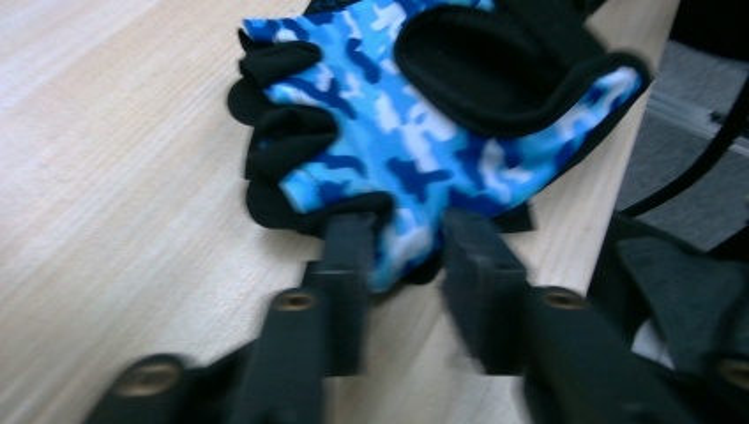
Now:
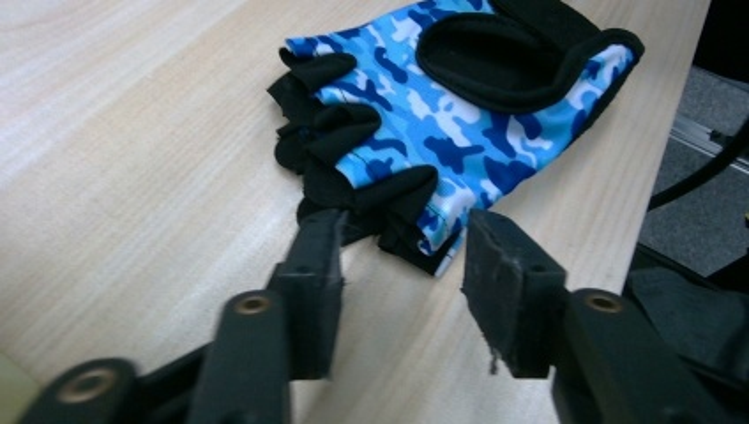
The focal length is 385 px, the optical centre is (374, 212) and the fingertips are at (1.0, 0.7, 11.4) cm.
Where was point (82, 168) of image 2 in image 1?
[30, 133]
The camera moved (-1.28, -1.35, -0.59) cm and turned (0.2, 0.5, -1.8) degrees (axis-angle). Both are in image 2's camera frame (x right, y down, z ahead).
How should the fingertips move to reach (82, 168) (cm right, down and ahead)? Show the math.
Match in image 1: (30, 133)
Lens distortion: small
Corrected for the turn = (30, 133) rotated by (-0.2, -0.5, 1.8) degrees = (27, 123)
Disparity in x = 27 - 82 = -55 px
Pixels from centre = 27 - 374 = -347 px
Depth = (focal length * move right - pixels from centre * move ahead) / disparity = (385 * (-1.28) - (-347) * (-0.59)) / (-55) = (-492.8 - 204.73) / (-55) = -697.53 / (-55) = 12.7 cm
Right of the camera ~ -9.8 cm
Down from the camera ~ -1.5 cm
Offset = (right, down, depth) - fingertips = (-9.8, -1.5, 12.7) - (1.0, 0.7, 11.4) = (-10.8, -2.2, 1.3) cm
Between the fingers? no
